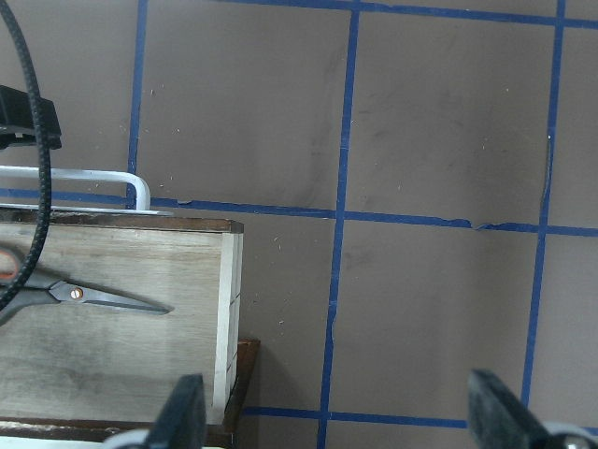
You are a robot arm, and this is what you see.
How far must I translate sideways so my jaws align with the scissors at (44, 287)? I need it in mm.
235 millimetres left
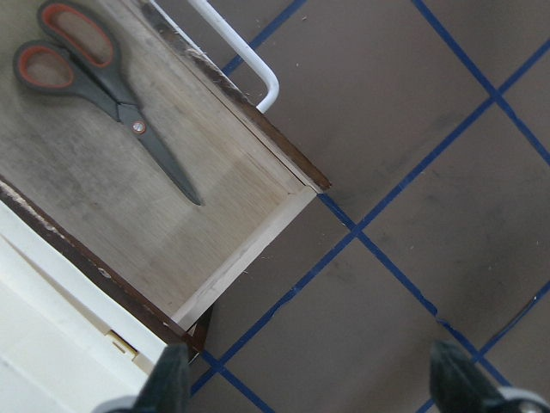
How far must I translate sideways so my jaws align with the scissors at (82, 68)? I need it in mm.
169 millimetres left
